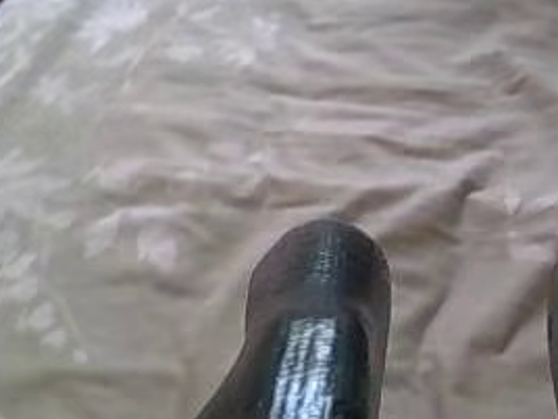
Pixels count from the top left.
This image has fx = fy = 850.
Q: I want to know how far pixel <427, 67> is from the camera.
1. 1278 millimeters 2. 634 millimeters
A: 2. 634 millimeters
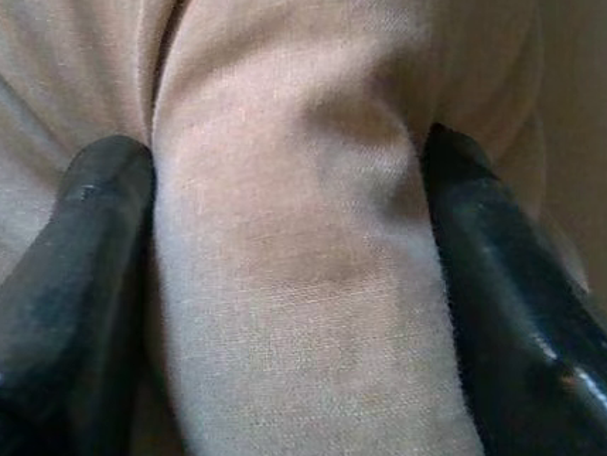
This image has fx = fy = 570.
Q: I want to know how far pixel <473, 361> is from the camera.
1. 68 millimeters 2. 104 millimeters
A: 1. 68 millimeters
